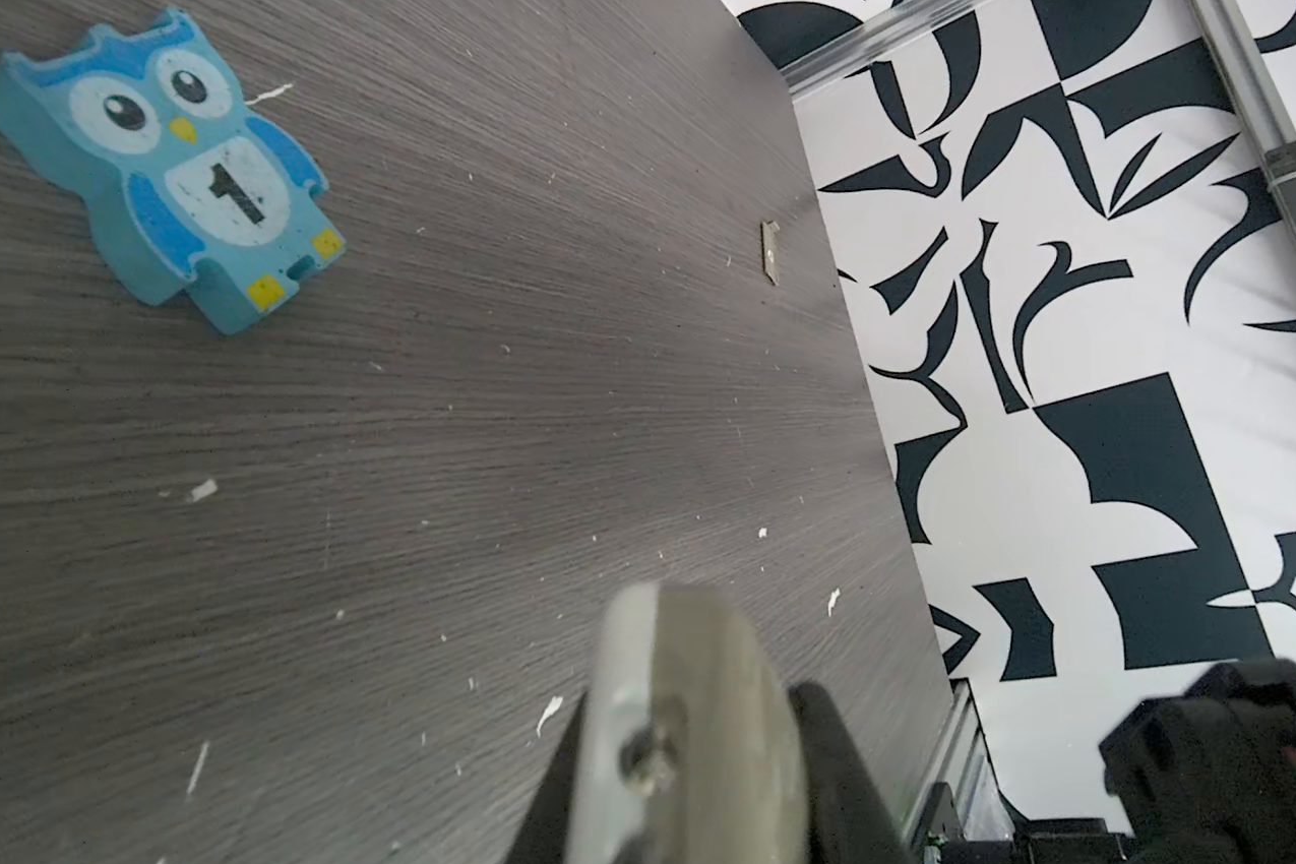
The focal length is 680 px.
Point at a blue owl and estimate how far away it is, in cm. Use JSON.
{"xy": [128, 117], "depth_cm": 16.0}
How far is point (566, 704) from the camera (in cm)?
25.0
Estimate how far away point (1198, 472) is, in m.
0.688
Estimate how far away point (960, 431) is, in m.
0.799
